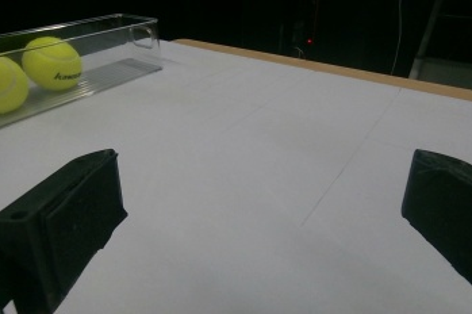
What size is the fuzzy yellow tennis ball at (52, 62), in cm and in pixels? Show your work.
Physical size ≈ 5.7 cm
Edges: (42, 87), (61, 40)
Size in pixels = sqrt((61 - 42)^2 + (87 - 40)^2) = 51 px
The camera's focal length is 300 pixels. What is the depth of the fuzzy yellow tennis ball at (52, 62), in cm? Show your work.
Depth = focal length * physical size / size in pixels = 300 * 5.7 / 51 = 33.5 cm
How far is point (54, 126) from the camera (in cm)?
31.2
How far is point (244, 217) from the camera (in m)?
0.201
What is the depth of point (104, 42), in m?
0.373
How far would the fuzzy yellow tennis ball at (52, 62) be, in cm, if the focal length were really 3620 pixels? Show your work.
Depth = focal length * physical size / size in pixels = 3620 * 5.7 / 51 = 404.6 cm
